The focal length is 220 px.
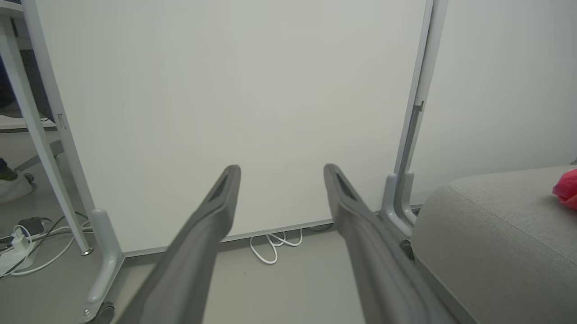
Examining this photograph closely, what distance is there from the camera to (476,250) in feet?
1.462

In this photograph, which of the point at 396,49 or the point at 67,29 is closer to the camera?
the point at 67,29

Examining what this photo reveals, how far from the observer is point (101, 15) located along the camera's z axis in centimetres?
45.8

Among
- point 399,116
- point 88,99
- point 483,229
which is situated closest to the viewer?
point 483,229

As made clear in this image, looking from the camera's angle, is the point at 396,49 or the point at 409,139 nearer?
the point at 396,49

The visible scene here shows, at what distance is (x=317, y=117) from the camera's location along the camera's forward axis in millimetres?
670

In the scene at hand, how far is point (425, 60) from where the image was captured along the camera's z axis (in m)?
0.696

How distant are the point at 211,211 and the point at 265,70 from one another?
566 millimetres

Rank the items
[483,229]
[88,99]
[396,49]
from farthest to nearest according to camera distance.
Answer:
1. [396,49]
2. [88,99]
3. [483,229]

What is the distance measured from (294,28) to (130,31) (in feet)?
1.269

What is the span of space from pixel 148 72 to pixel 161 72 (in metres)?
0.029

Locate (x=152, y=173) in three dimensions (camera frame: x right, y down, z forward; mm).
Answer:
(-378, 51, 607)

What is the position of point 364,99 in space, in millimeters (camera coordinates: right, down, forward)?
(241, -173, 690)

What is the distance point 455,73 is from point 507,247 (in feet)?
1.956

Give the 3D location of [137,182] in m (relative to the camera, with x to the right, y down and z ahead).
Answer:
(-0.421, 0.077, 0.605)

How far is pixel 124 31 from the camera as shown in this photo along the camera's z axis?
0.480m

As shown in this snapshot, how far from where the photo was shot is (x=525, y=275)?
1.164 ft

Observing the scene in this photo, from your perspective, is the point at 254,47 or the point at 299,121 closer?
the point at 254,47

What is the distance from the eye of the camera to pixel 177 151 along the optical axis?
604 millimetres

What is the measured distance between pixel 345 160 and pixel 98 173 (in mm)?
724

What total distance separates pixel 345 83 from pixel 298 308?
658 mm

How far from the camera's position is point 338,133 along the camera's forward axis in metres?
0.709

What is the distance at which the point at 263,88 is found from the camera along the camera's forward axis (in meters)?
0.602
